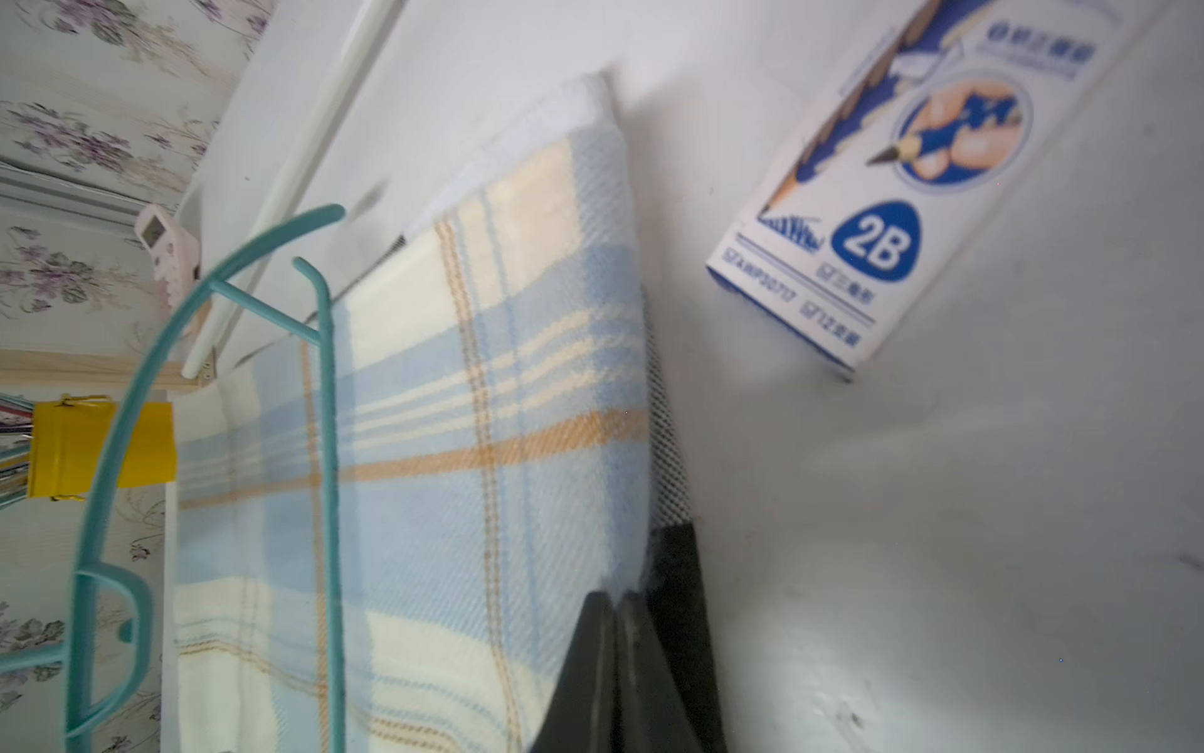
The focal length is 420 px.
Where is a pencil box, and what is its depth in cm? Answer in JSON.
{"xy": [912, 196], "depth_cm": 9.4}
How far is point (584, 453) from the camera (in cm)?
11.3
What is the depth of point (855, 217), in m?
0.101
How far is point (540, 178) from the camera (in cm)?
12.5
